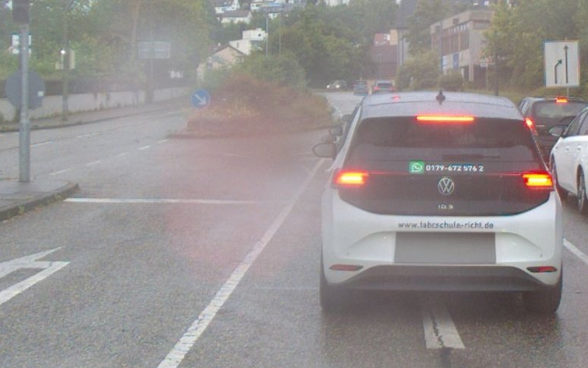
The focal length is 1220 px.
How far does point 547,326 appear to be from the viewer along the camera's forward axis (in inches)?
324

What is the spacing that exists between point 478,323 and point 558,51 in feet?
118

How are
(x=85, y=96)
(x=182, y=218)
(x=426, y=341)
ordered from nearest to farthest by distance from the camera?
(x=426, y=341) → (x=182, y=218) → (x=85, y=96)

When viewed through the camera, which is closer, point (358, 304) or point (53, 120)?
point (358, 304)

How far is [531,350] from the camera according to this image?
7.95 meters

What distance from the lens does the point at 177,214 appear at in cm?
1596

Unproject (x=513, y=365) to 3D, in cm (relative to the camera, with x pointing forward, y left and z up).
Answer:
(826, -149, -117)

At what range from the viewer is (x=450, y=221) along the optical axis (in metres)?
8.23

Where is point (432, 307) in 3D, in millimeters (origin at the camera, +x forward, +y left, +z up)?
(8373, -953, -803)

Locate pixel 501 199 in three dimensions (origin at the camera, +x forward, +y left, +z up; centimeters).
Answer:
(828, -142, -10)

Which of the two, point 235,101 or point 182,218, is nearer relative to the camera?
point 182,218

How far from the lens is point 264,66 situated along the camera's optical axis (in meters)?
44.5

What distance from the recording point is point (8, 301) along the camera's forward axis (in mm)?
9378

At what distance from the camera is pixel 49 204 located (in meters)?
16.9

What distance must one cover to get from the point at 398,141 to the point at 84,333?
7.82ft

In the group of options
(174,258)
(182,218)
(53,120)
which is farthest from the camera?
(53,120)

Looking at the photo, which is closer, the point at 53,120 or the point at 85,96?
the point at 53,120

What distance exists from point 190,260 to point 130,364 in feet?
14.8

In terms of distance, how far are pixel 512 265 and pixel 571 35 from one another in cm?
4098

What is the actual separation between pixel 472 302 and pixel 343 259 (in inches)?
39.3

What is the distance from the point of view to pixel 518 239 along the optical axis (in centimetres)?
825

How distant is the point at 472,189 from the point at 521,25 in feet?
172

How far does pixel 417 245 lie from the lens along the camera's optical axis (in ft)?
27.2
